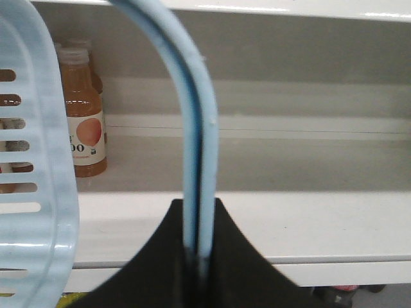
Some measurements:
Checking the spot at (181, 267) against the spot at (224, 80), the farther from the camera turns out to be the spot at (224, 80).
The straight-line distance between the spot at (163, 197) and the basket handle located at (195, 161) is 37.9 centimeters.
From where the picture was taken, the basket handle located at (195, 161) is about 9.2 centimeters away.
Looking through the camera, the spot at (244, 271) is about 6.9 centimeters away.
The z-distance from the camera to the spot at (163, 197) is 46.0 centimeters.
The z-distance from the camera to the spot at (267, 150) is 59.3 centimeters.
